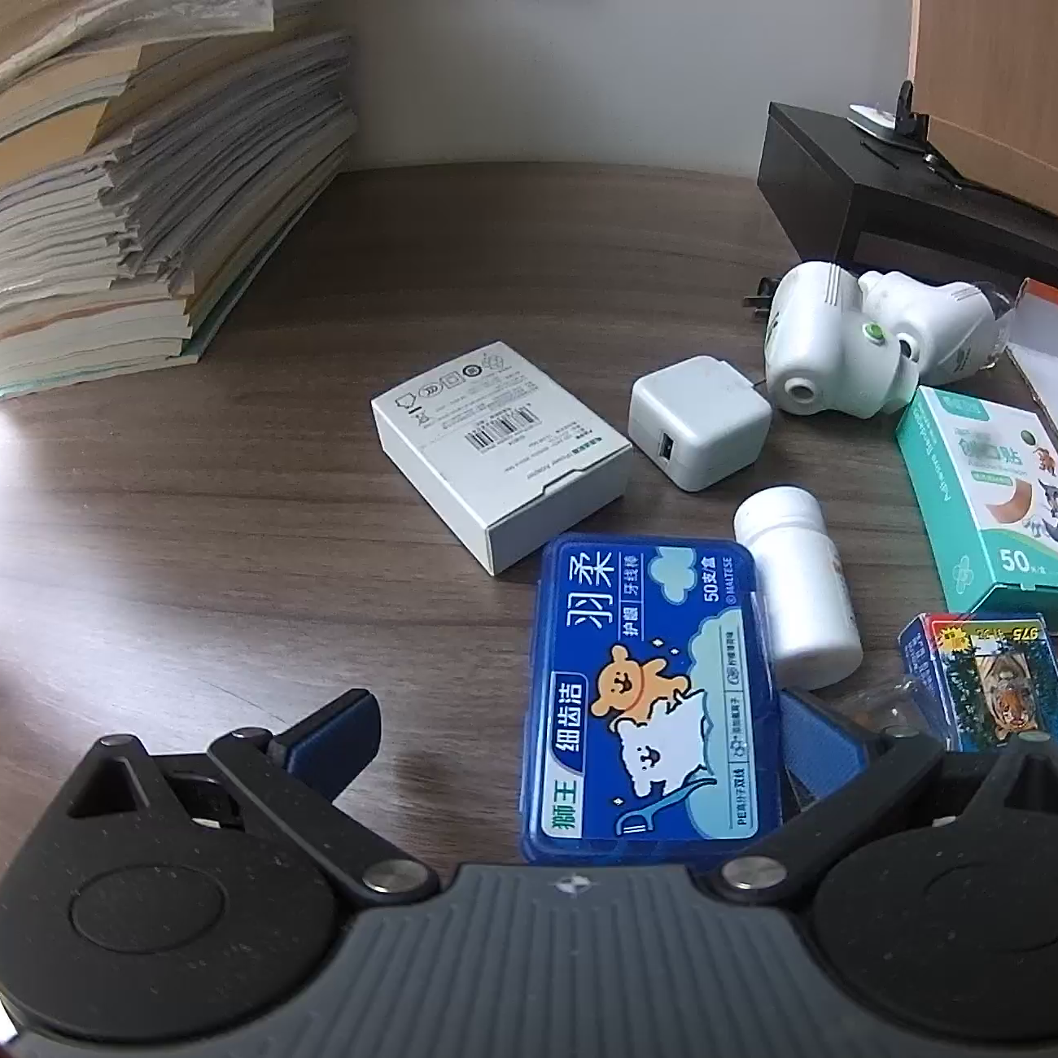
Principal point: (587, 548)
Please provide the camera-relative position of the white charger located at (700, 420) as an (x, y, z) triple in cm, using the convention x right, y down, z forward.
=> (4.2, -4.6, 20.2)
